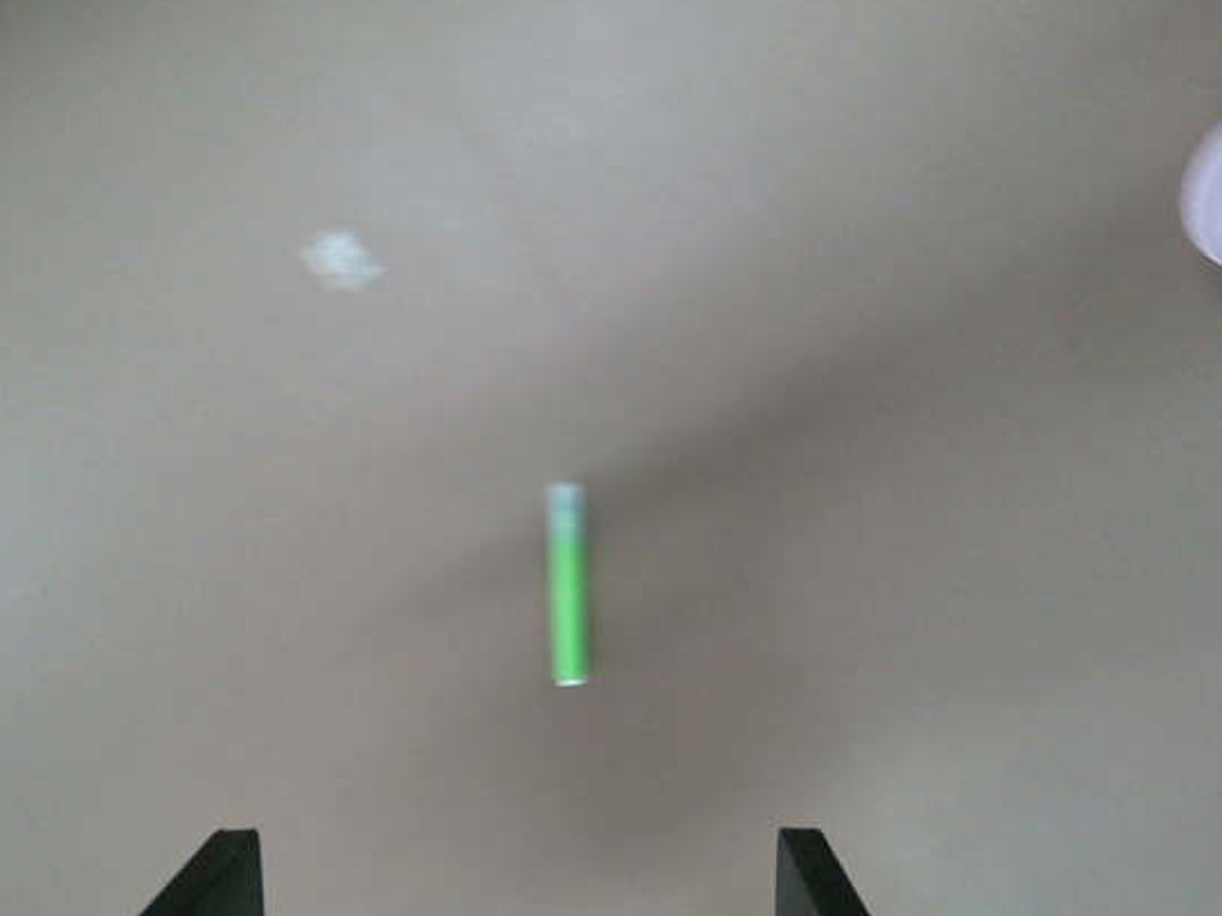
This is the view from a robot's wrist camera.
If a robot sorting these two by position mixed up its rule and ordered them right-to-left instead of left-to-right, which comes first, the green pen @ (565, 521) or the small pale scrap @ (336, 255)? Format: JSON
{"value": "the green pen"}
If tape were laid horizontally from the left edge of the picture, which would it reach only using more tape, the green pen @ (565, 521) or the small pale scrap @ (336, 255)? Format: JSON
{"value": "the green pen"}
